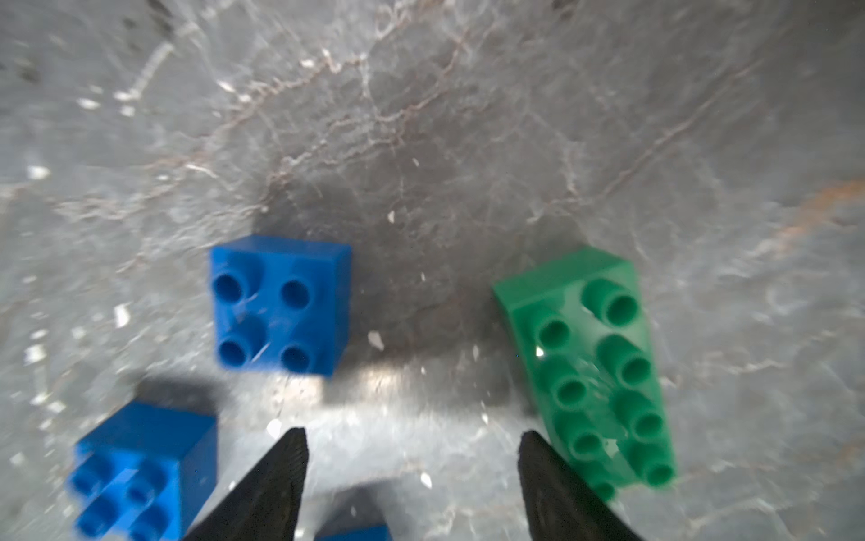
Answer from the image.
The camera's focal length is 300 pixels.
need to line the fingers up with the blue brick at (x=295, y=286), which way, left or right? That's left.
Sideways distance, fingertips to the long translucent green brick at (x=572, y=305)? I'd say 1.5 inches right.
